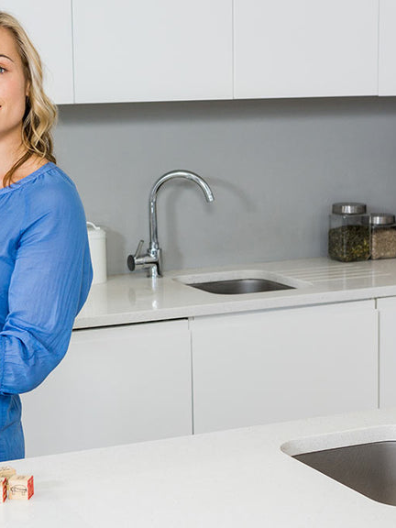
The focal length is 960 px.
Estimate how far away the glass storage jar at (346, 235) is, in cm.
348.0
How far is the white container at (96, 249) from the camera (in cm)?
308.8
